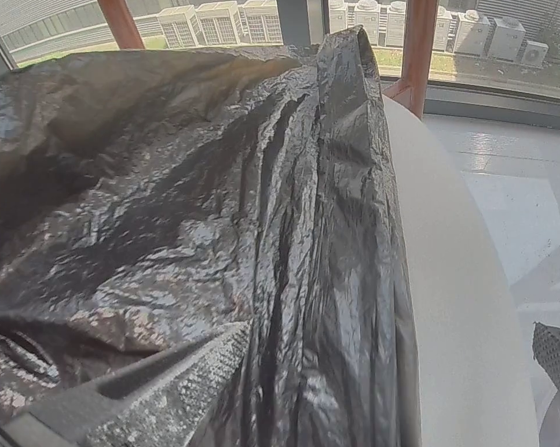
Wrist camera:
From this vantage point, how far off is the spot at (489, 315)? ~11 centimeters
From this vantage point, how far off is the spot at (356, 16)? ~63 centimeters
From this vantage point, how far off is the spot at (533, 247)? ~49 centimeters
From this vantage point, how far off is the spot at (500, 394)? ~9 centimeters
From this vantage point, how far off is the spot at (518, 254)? ~50 centimeters
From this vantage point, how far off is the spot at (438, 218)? ~14 centimeters
